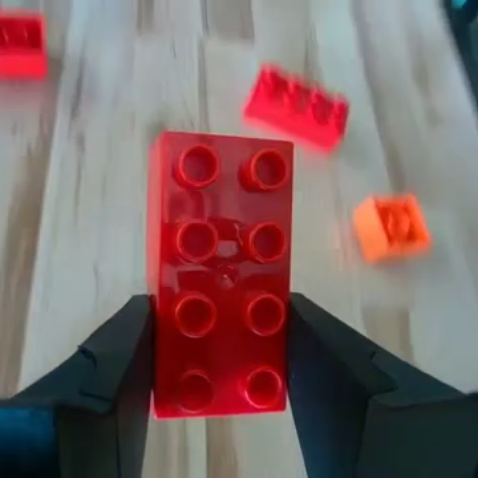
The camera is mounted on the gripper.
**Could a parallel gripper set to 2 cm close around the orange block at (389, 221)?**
no

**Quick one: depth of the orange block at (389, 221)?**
9.6 in

